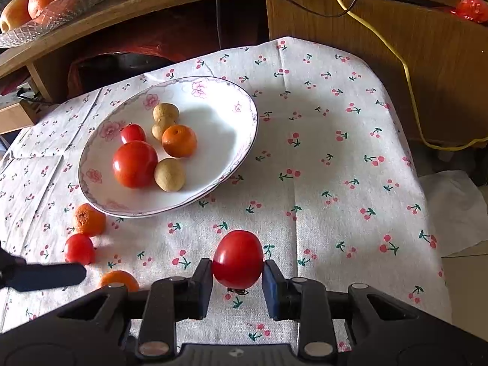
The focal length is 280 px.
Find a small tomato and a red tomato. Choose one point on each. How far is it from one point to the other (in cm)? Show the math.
Small tomato: at (79, 247), depth ≈ 21.3 cm
Red tomato: at (238, 259), depth ≈ 13.9 cm
Offset in the image plane ≈ 13.7 cm
Depth offset = 21.3 − 13.9 = 7.4 cm
Straight-line distance = √(offset in the image plane² + depth offset²) = √(13.7² + 7.4²) = 15.6 cm
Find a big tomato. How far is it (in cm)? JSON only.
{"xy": [135, 163], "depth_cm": 22.7}
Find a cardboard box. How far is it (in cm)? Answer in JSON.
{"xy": [402, 64], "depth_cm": 30.5}
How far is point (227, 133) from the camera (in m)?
0.27
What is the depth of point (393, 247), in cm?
18.2
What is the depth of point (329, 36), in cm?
31.1
